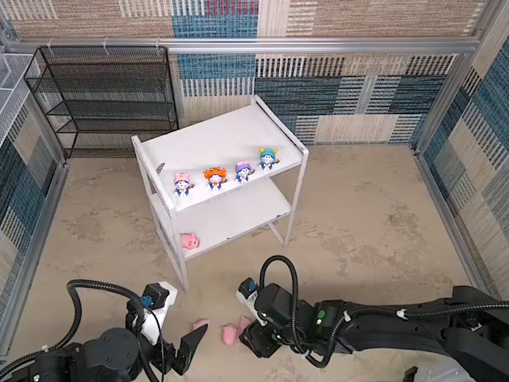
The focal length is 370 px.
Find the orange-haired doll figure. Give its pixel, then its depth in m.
(215, 176), 0.671 m
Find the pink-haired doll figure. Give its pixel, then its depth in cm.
(181, 184), 66.6 cm
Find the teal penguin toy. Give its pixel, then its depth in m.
(267, 156), 0.701 m
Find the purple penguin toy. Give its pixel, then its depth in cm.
(243, 169), 68.3 cm
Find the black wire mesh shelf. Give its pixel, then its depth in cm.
(95, 100), 111.9 cm
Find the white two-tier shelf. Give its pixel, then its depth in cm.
(217, 177), 67.2 cm
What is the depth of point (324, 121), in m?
1.203
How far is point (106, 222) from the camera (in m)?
1.069
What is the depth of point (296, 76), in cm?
107.8
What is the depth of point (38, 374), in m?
0.508
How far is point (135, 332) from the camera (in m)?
0.573
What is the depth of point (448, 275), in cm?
94.8
